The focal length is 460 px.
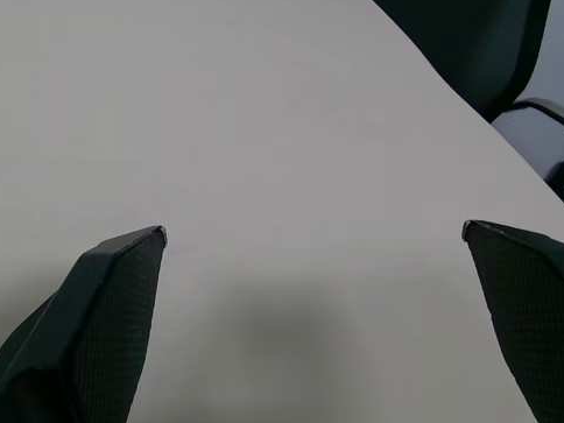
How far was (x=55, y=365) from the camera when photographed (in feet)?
0.187

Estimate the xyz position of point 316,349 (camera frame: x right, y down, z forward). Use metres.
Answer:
(0.009, 0.037, 0.126)

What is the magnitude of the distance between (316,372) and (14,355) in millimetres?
78

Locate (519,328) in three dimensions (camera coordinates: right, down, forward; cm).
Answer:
(4.3, 2.1, 8.4)

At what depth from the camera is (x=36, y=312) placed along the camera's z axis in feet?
0.228

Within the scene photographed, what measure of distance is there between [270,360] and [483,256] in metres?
0.057

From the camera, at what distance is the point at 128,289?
8.1cm

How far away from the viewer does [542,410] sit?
78mm

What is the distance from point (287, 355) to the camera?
0.121 metres

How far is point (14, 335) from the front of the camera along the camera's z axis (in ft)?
0.213

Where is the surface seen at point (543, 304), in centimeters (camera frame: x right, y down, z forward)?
(4.3, 1.5, 7.7)

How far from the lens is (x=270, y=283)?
143mm

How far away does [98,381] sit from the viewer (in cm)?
6.7

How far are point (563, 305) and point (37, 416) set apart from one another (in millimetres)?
77

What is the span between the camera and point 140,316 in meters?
0.088
